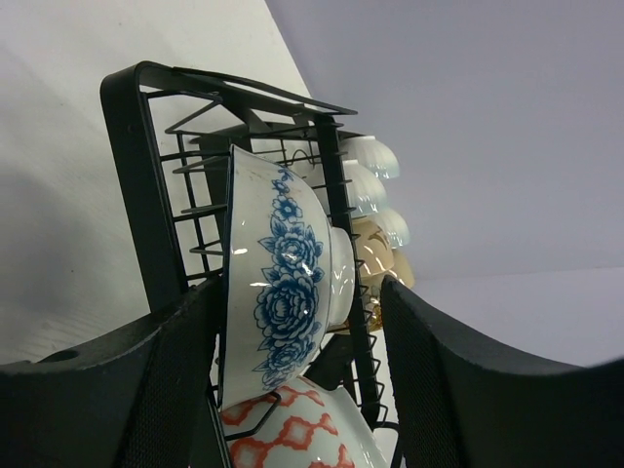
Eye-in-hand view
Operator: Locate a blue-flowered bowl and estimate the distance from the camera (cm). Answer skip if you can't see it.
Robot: <283, 283>, 13.4 cm
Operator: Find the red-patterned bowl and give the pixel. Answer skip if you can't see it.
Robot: <302, 434>
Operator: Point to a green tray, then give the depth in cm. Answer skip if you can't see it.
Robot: skip
